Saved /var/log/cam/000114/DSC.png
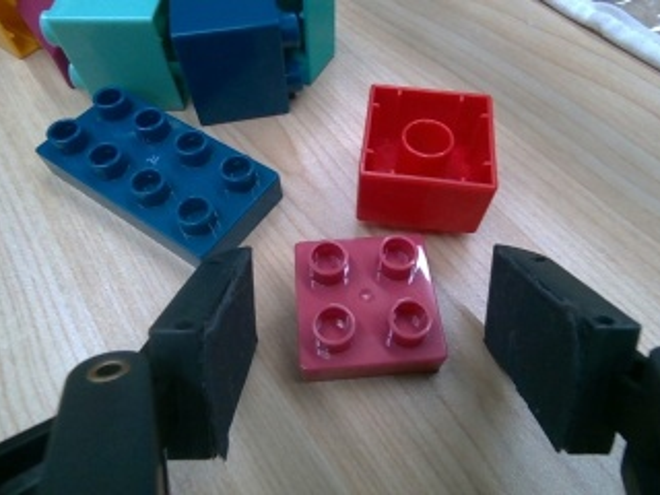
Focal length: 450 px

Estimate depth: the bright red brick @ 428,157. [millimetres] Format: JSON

{"estimate_mm": 107}

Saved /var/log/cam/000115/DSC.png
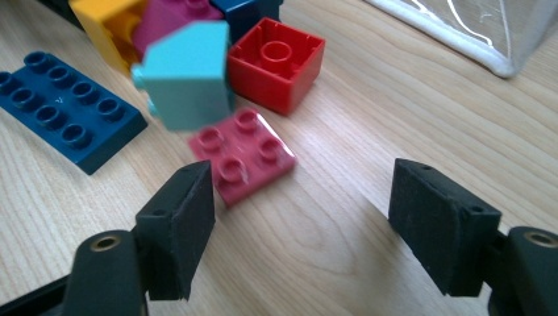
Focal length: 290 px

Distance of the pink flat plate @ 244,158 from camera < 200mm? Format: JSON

{"estimate": true}

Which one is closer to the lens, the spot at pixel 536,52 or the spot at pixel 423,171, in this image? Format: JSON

{"estimate": "spot at pixel 423,171"}

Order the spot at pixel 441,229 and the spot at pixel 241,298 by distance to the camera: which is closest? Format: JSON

{"estimate": "spot at pixel 441,229"}

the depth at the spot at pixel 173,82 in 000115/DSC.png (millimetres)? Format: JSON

{"estimate_mm": 103}

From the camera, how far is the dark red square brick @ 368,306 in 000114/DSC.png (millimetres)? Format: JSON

{"estimate_mm": 101}

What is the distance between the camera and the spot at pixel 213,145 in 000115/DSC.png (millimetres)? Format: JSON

{"estimate_mm": 106}

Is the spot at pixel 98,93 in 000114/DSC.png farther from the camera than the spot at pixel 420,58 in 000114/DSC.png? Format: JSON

{"estimate": false}

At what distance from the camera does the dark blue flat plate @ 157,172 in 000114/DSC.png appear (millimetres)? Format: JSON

{"estimate_mm": 116}

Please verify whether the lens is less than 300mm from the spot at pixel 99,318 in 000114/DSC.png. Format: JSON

{"estimate": true}

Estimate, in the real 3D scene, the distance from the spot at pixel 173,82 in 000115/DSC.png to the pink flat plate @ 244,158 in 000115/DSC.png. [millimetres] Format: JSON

{"estimate_mm": 38}

